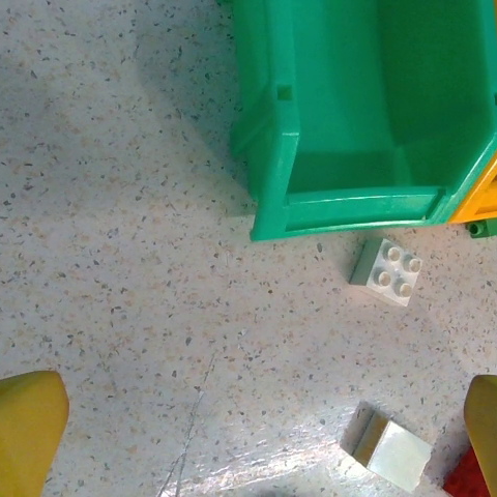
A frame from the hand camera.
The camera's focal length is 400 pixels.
Should a rope on the cream-white studded plastic brick at x=386, y=271 be pulled rightwards to centre it in the frame? Answer: No.
If a printed copy of the photo were rotated by 180 degrees twice, where would the green container at x=373, y=123 be, left or right? Answer: Right.
